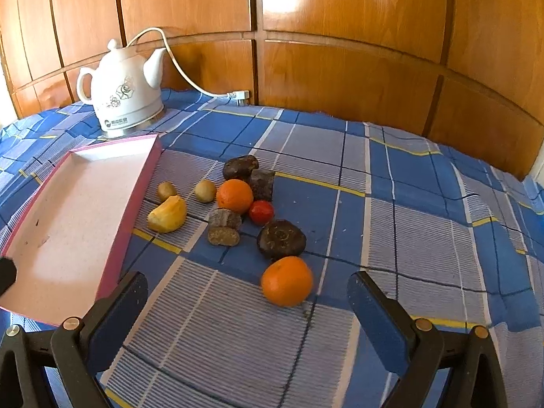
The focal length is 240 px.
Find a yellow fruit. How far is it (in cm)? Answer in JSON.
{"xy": [167, 217], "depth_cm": 24.1}
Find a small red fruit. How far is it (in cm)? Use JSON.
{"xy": [262, 212], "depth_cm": 25.3}
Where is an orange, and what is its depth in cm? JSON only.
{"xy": [288, 279], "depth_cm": 17.7}
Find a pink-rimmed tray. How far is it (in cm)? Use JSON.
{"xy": [66, 246], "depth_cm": 23.3}
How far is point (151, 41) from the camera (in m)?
0.493
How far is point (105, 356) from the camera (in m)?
0.061
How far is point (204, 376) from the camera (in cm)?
14.7
